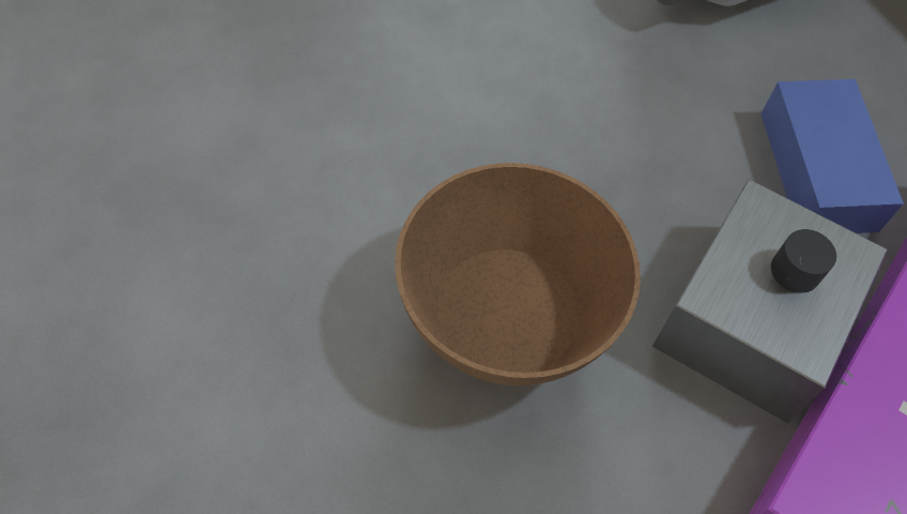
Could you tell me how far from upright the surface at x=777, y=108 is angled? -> 0 degrees
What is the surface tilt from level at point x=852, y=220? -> 90 degrees
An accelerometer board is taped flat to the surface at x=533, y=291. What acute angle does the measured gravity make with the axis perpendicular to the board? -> 0 degrees
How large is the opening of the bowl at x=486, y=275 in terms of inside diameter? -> 8 cm
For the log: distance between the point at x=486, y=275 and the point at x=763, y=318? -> 10 cm
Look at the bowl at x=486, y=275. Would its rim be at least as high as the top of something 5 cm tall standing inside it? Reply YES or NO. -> NO
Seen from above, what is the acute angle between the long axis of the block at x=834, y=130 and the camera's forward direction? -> 10 degrees
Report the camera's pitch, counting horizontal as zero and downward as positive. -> 60 degrees
